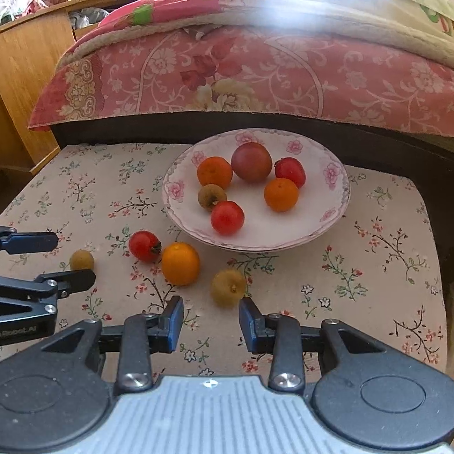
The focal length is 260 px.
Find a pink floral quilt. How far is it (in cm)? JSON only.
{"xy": [242, 73], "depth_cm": 25.9}
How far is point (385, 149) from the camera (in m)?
0.242
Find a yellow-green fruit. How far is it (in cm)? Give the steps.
Position in the image: (228, 286)
Edges: (228, 268), (228, 307)
Size in pixels = 307 − 268 = 39 px
Actual size ≈ 3.0 cm
Distance = focal length × actual size / size in pixels = 260 × 3.0 / 39 = 20.0 cm
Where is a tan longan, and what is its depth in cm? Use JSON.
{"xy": [81, 260], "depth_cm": 22.4}
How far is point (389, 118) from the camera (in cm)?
21.3
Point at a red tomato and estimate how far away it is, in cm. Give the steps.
Position in the image: (145, 245)
Edges: (136, 258), (155, 235)
Size in pixels = √((155 − 136)² + (258 − 235)²) = 30 px
Actual size ≈ 2.7 cm
Distance = focal length × actual size / size in pixels = 260 × 2.7 / 30 = 23.4 cm
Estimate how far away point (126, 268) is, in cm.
23.6
